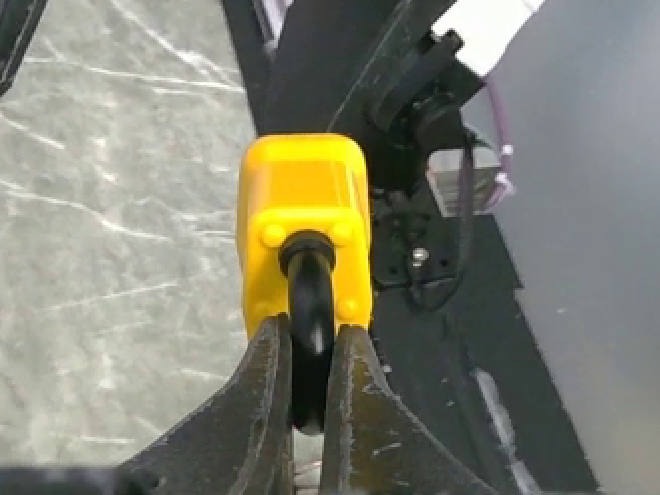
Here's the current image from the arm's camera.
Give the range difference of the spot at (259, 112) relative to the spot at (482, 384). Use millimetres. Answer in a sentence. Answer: Subtracting the depth of the spot at (482, 384) from that of the spot at (259, 112) gives 92 millimetres.
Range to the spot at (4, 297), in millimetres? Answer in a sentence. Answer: The spot at (4, 297) appears at a camera distance of 479 millimetres.
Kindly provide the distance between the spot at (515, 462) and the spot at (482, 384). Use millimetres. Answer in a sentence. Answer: The vector from the spot at (515, 462) to the spot at (482, 384) has a length of 54 millimetres.
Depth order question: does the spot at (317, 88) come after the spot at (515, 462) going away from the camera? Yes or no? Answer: No.
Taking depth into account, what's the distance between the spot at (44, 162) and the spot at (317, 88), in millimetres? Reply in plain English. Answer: Straight-line distance, the spot at (44, 162) to the spot at (317, 88): 376 millimetres.
